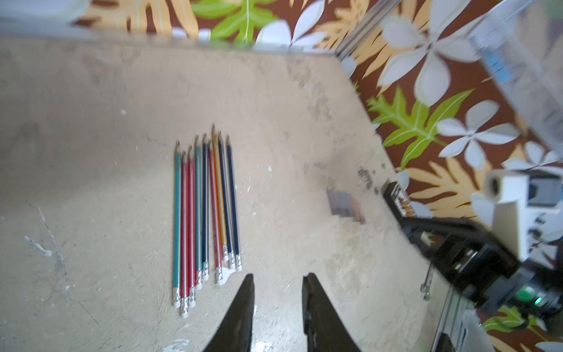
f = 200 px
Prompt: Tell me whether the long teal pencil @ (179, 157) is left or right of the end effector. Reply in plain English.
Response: With the gripper as reference, the long teal pencil @ (179, 157) sits to the left.

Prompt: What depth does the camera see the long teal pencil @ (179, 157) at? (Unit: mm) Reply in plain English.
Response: Measured from the camera, the long teal pencil @ (179, 157) is 264 mm away.

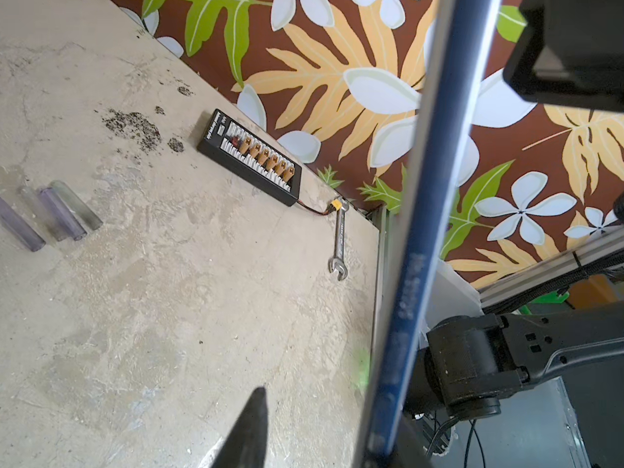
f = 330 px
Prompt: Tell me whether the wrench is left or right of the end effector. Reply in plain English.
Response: With the gripper as reference, the wrench sits to the right.

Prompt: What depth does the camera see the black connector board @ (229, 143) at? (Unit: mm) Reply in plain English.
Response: Measured from the camera, the black connector board is 424 mm away.

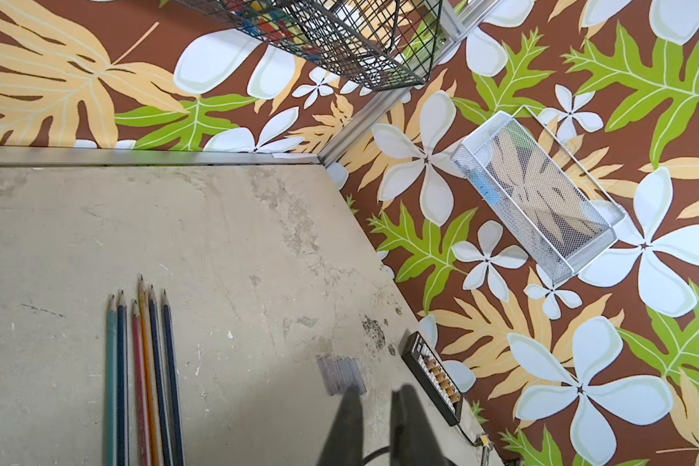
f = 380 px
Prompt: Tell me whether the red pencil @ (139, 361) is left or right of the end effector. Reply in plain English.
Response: With the gripper as reference, the red pencil @ (139, 361) sits to the left.

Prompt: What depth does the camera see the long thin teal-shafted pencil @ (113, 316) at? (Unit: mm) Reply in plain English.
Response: Measured from the camera, the long thin teal-shafted pencil @ (113, 316) is 350 mm away.

